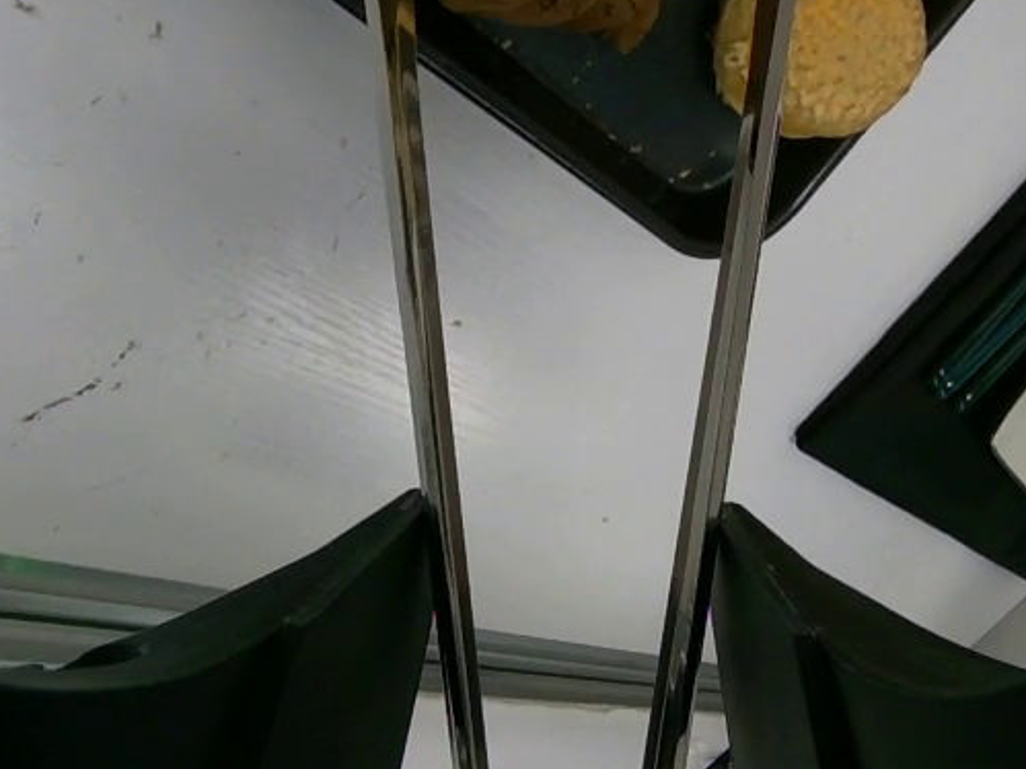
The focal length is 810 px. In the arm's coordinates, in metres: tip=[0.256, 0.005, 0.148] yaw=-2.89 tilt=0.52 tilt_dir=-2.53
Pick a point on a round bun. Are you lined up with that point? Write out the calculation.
Round bun: at (819, 23)
Where the gripper would land: (365, 210)
Error right in the image ≈ 0.132 m
Error up in the image ≈ 0.046 m
Image right, in the arm's axes = (cos(yaw), sin(yaw)) = (cos(-2.89), sin(-2.89)) = (-0.969, -0.249)
Image up, in the arm's axes = (-sin(yaw), cos(yaw)) = (0.249, -0.969)
Move = error right × image right + error up × image up = 0.132 × (-0.969, -0.249) + 0.046 × (0.249, -0.969) = (-0.116, -0.077) m
New position = tip + move = (0.256, 0.005) + (-0.116, -0.077) = (0.140, -0.072) m
Distance to move = √((-0.116)² + (-0.077)²) = 0.139 m
Lined up (within 0.02 m)? 0.139 ≥ 0.02, so no
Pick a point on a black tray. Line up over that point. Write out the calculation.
Black tray: at (644, 126)
Where the gripper would land: (365, 210)
Error right in the image ≈ 0.095 m
Error up in the image ≈ 0.010 m
Image right, in the arm's axes = (cos(yaw), sin(yaw)) = (cos(-2.89), sin(-2.89)) = (-0.969, -0.249)
Image up, in the arm's axes = (-sin(yaw), cos(yaw)) = (0.249, -0.969)
Move = error right × image right + error up × image up = 0.095 × (-0.969, -0.249) + 0.010 × (0.249, -0.969) = (-0.090, -0.033) m
New position = tip + move = (0.256, 0.005) + (-0.090, -0.033) = (0.166, -0.028) m
Distance to move = √((-0.090)² + (-0.033)²) = 0.096 m
Lined up already (within 0.02 m)? 0.096 ≥ 0.02, so no
